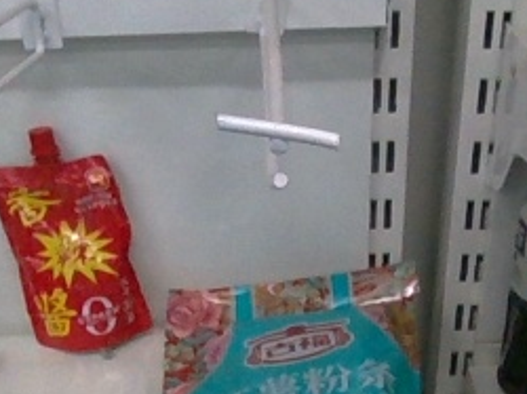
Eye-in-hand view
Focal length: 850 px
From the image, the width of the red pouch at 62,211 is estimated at 8.9 centimeters.
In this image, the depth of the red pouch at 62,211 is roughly 62.7 centimeters.
